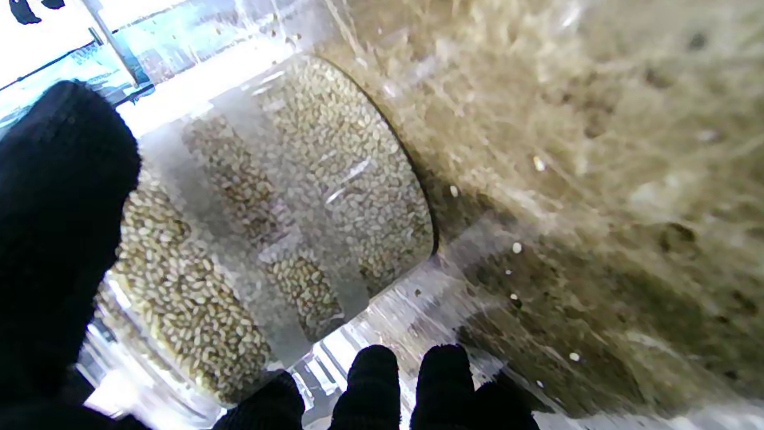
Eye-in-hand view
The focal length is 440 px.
1. What width must the gripper clear to close on the container at (277, 220)?
82mm
